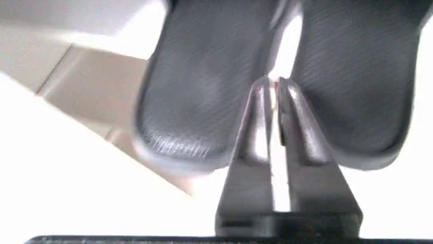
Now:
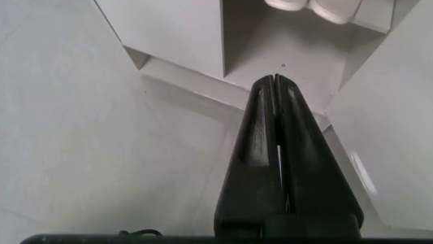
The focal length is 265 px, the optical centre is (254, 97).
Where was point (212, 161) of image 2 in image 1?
out of view
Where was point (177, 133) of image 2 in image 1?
out of view
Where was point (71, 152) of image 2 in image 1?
out of view
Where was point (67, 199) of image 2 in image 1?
out of view
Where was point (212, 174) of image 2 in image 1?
out of view
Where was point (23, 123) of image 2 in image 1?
out of view
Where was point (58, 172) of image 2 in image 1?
out of view
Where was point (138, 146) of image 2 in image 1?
out of view
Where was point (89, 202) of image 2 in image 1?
out of view
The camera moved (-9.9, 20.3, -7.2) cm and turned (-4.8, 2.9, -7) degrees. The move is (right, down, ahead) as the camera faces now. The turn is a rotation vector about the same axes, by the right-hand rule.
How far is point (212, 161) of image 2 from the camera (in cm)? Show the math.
Same point in image 1: out of view, so can't triangulate
Depth ≈ 72.8 cm
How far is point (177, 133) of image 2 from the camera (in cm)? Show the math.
Same point in image 1: out of view, so can't triangulate
Depth ≈ 75.4 cm
